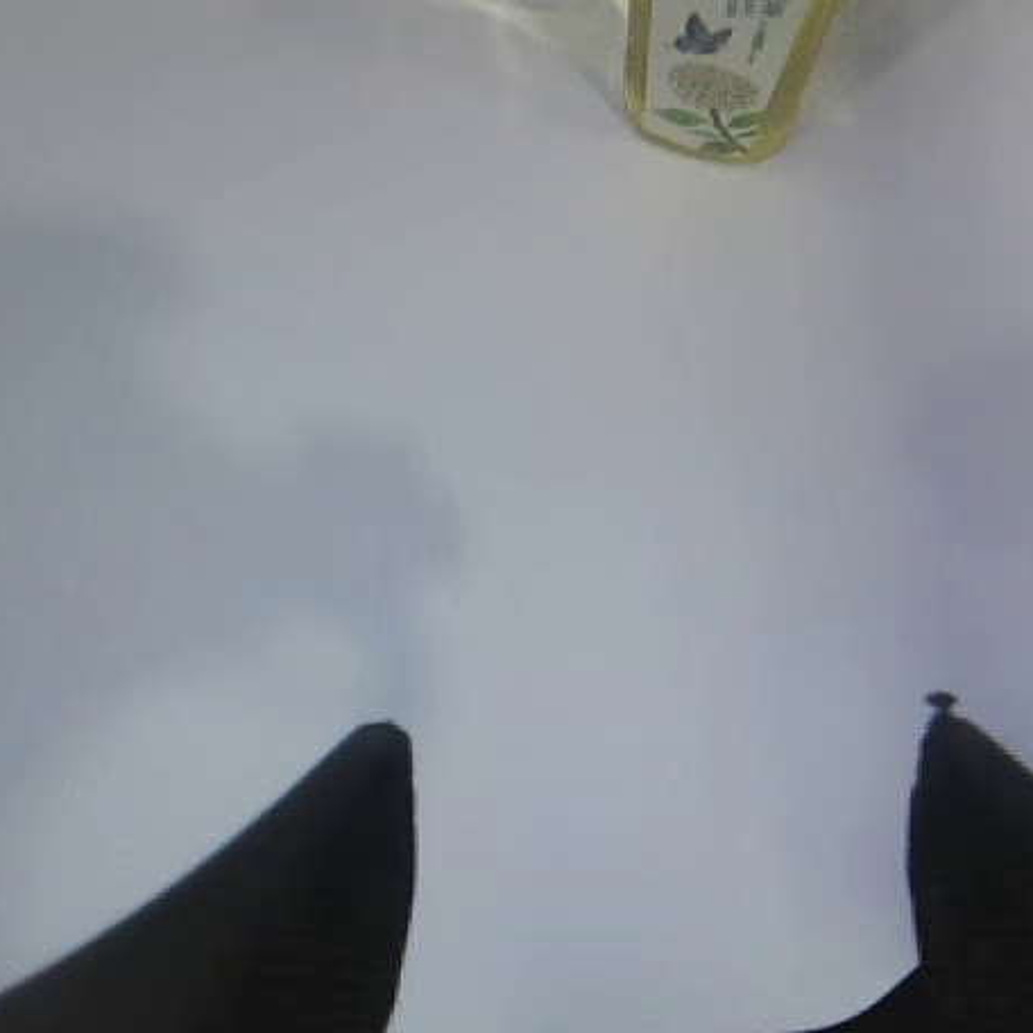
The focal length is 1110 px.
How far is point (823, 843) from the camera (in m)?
0.36
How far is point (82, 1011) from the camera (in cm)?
6.9
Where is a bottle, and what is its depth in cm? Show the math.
Location: (730, 80)
Opposite edges: (624, 82), (809, 82)
Size in pixels = 809 - 624 = 185 px
Physical size: about 6.0 cm
Depth = focal length * physical size / size in pixels = 1110 * 6.0 / 185 = 36.0 cm
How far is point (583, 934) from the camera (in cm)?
35.4
